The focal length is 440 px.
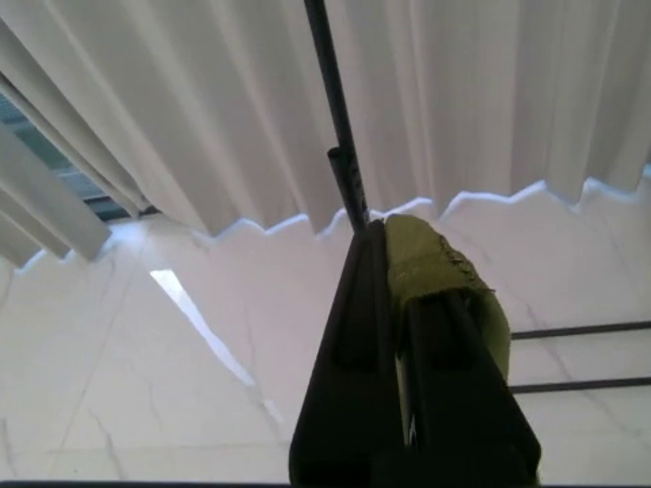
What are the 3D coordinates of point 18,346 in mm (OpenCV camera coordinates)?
(-1043, 350, 1545)

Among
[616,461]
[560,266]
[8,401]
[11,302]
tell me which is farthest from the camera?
[11,302]

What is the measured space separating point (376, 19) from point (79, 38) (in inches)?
28.88

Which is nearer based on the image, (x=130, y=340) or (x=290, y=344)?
(x=290, y=344)

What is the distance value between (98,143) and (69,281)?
1.831 ft

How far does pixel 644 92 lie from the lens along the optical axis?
1.088 m

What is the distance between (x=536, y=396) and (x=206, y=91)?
45.55 inches

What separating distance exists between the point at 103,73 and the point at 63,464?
1056 mm

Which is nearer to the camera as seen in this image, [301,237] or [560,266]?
[560,266]

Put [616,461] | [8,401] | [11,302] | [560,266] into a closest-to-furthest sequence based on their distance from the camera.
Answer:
[616,461] < [560,266] < [8,401] < [11,302]

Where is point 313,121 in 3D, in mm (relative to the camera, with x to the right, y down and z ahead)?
(-29, -356, 1284)

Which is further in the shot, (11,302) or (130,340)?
(11,302)

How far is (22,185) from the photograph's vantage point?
4.886 feet

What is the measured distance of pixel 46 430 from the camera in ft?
4.298

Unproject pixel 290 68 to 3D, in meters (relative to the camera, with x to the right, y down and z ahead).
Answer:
(-0.087, -0.462, 1.166)

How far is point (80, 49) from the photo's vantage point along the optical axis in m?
1.132

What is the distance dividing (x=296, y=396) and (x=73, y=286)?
1006mm

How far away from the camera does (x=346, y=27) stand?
1.059m

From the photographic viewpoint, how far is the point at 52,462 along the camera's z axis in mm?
1234

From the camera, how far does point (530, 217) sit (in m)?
1.367

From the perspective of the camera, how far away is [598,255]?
122.8 centimetres

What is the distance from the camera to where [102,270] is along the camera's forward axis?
1.675m

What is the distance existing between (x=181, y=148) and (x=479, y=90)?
897mm
